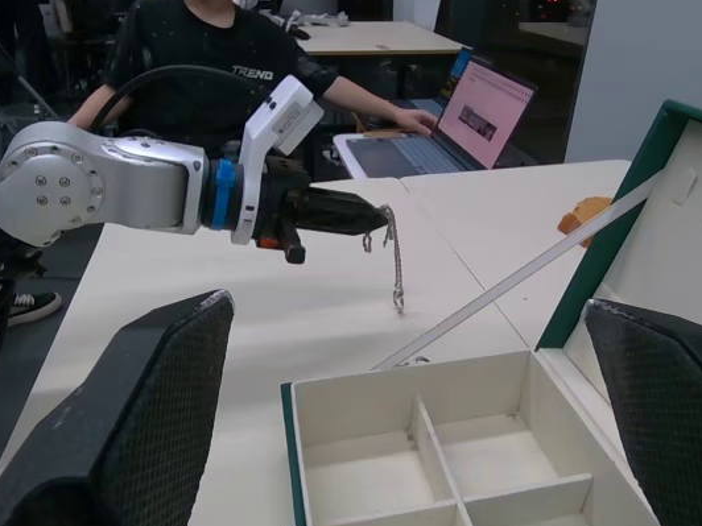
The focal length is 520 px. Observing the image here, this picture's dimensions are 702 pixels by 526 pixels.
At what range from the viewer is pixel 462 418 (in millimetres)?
350

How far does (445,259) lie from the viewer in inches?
21.69

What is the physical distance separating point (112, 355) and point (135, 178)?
281mm

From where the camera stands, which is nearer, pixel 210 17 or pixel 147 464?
pixel 147 464

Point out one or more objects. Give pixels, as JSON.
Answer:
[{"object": "person", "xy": [219, 49]}]

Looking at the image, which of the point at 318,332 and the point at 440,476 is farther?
the point at 318,332

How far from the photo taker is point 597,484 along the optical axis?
0.893 feet

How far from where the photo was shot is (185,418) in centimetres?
7.8

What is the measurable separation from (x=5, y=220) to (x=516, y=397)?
0.339 meters

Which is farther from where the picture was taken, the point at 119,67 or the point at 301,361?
the point at 119,67

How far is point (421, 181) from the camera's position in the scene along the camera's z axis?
29.10 inches

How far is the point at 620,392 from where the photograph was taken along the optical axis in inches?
3.47

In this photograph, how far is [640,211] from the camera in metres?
0.302

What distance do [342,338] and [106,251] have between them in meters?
0.295

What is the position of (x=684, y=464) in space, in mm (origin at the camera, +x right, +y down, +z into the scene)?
(48, 29, 71)

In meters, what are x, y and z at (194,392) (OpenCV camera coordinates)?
(-0.024, 0.020, 0.081)

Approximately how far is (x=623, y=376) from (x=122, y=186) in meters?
0.312

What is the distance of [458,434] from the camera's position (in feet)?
1.128
